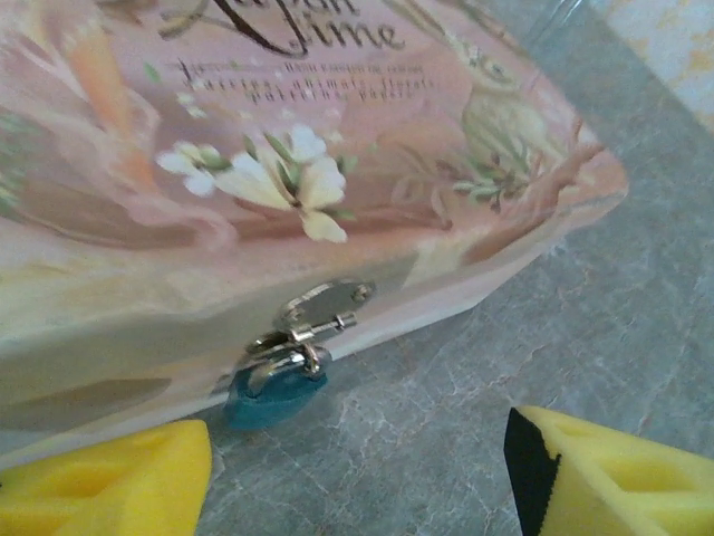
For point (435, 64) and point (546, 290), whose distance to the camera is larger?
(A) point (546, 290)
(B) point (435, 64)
A
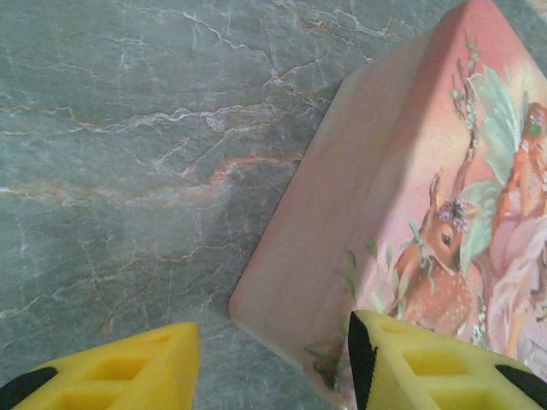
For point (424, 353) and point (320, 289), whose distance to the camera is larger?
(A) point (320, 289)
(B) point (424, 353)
A
